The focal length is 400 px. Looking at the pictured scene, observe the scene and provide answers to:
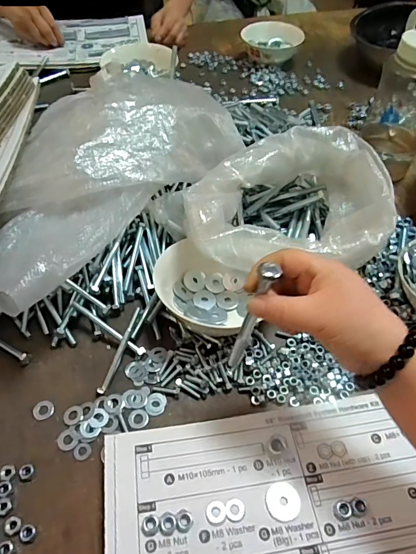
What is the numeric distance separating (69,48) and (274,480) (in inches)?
38.33

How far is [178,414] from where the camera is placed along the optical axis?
40.5cm

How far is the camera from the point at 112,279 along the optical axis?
48.1 centimetres

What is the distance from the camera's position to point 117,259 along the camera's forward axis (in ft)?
1.629

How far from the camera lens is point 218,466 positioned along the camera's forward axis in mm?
355

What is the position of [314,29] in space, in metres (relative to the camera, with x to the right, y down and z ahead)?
(0.271, -0.630, 1.014)

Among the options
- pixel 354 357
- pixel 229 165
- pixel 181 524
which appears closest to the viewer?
pixel 354 357

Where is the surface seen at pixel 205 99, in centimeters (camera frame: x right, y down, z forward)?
(-0.3, -24.8, 55.8)

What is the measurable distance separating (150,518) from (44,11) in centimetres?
99.1

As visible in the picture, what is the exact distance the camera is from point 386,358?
0.258m

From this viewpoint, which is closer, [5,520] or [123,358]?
[5,520]

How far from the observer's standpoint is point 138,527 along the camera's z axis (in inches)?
12.62

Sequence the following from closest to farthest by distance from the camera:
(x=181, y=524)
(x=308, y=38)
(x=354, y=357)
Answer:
(x=354, y=357)
(x=181, y=524)
(x=308, y=38)

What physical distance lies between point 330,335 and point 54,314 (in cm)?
32.6

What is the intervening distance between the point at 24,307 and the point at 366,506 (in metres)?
0.344

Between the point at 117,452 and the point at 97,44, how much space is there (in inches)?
36.26

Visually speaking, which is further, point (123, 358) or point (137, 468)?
point (123, 358)

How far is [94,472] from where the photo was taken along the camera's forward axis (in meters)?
0.369

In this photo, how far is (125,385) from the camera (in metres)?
0.421

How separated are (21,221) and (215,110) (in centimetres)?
29.5

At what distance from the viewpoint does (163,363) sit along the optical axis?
0.436m

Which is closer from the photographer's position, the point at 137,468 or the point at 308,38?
the point at 137,468

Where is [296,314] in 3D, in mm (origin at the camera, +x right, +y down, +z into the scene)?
(60, 25, 270)
